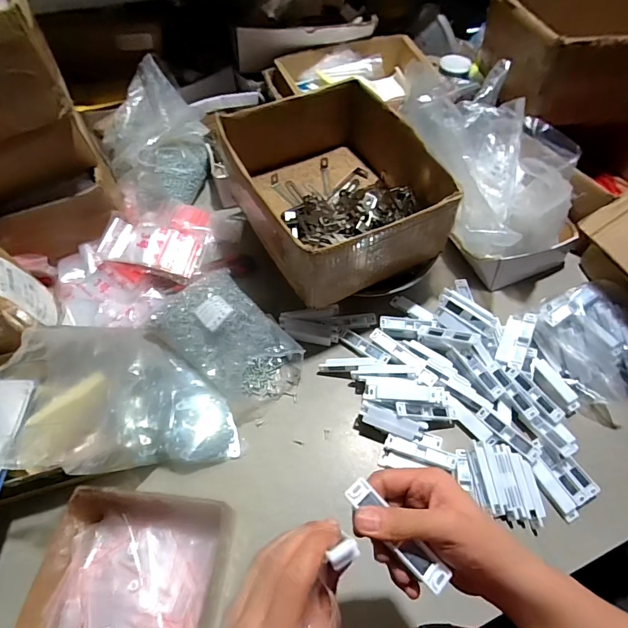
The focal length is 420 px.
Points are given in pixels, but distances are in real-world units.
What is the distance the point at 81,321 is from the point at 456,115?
66.5 centimetres

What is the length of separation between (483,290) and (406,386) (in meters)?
0.251

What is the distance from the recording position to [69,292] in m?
0.686

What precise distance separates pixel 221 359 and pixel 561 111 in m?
0.689

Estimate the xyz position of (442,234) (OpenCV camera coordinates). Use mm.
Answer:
(195, -117, 627)

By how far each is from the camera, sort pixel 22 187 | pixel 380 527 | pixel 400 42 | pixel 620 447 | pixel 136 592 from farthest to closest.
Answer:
pixel 400 42
pixel 22 187
pixel 620 447
pixel 136 592
pixel 380 527

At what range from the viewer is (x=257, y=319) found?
0.631 metres

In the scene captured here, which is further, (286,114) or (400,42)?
(400,42)

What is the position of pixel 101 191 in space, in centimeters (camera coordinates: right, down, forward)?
(-33.5, -19.1, 71.1)

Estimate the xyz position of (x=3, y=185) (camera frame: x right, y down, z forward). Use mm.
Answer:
(-435, -176, 641)

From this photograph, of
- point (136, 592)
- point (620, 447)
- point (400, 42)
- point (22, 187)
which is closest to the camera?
point (136, 592)

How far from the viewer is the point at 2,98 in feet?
1.835

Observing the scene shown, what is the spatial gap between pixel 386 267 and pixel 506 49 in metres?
0.449

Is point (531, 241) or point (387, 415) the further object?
point (531, 241)

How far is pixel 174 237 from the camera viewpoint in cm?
70.7

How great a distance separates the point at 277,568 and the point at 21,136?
636mm

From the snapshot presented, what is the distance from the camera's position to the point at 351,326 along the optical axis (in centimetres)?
66.9

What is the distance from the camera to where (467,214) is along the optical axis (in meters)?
0.607

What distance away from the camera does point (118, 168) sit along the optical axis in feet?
2.590

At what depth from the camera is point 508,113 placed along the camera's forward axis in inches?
26.95

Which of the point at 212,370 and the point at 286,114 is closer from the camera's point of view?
the point at 212,370

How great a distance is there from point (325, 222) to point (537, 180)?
0.342 meters

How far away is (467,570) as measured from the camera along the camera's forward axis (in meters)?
0.277
